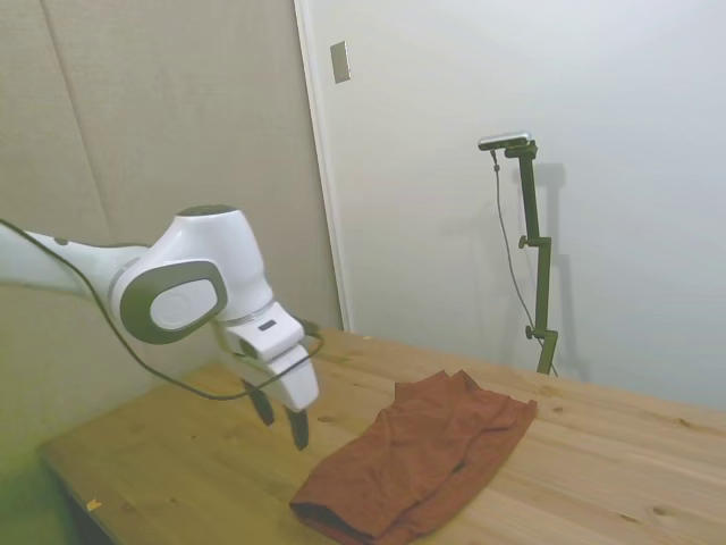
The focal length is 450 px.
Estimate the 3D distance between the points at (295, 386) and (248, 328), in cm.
8.7
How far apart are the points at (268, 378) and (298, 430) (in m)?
0.09
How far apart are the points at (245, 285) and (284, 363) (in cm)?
10.1
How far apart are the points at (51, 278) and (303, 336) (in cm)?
27.9
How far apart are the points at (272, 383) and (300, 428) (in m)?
0.08
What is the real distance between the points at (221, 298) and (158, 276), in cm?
6.8
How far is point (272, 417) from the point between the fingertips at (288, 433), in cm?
4.1
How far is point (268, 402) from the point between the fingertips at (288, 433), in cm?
5.4
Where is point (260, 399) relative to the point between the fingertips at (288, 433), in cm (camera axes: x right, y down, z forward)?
-4.2, -4.8, 0.4
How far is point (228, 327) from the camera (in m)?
0.53
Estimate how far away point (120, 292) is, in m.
0.45
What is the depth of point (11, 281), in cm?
45.7
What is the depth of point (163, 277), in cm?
44.7
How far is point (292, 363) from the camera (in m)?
0.52
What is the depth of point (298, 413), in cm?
57.6
